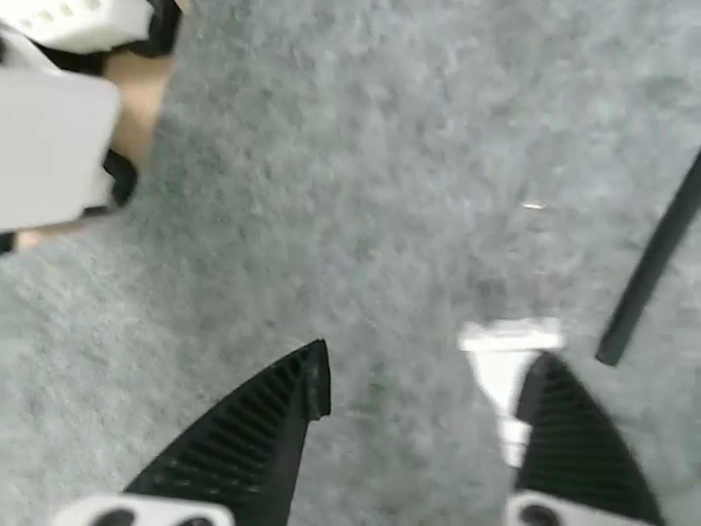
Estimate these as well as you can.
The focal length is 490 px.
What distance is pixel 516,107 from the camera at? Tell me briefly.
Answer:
Approximately 4.8in.
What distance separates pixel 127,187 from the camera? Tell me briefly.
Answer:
I'd estimate 6.4in.
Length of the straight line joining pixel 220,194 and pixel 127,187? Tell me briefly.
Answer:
Roughly 1.4in.
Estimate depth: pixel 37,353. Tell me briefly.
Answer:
7.8in or so.
